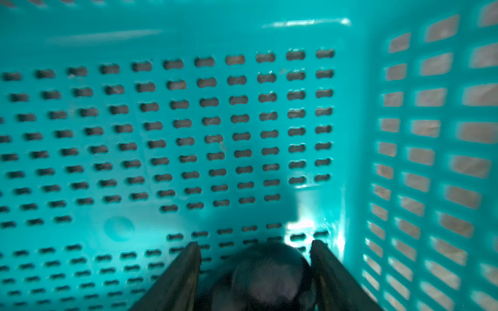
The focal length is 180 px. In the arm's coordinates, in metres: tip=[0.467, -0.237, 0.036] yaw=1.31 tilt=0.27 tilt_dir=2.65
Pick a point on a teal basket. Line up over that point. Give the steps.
Teal basket: pixel (225, 124)
Going straight down, the gripper lands at: (250, 254)
Offset right in the picture: about -0.012 m
Offset up in the picture: about 0.064 m
Picture right, in the arm's axes = (cos(yaw), sin(yaw)) = (cos(1.31), sin(1.31)) = (0.258, 0.966)
Picture up, in the arm's axes = (-sin(yaw), cos(yaw)) = (-0.966, 0.258)
Move = offset right * picture right + offset up * picture up = -0.012 * (0.258, 0.966) + 0.064 * (-0.966, 0.258) = (-0.065, 0.005) m
New position = tip + move = (0.467, -0.237) + (-0.065, 0.005) = (0.402, -0.232) m
Distance to move = sqrt((-0.065)^2 + 0.005^2) = 0.065 m
Lined up before the move (within 0.02 m)? 0.065 >= 0.02, so no
